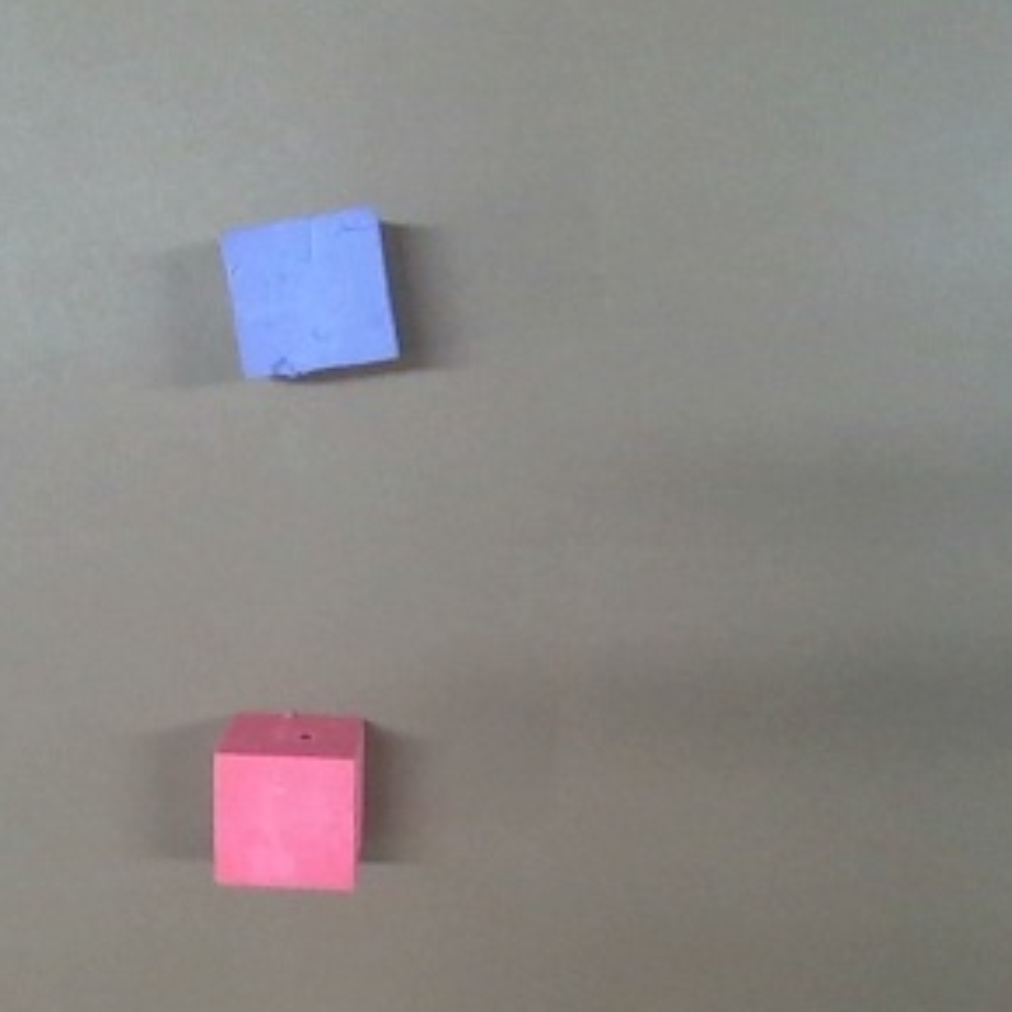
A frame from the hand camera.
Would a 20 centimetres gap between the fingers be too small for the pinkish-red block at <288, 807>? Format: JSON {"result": false}
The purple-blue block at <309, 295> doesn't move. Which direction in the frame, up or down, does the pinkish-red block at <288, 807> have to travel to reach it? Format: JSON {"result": "up"}
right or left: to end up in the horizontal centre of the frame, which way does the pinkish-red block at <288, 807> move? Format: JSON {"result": "right"}
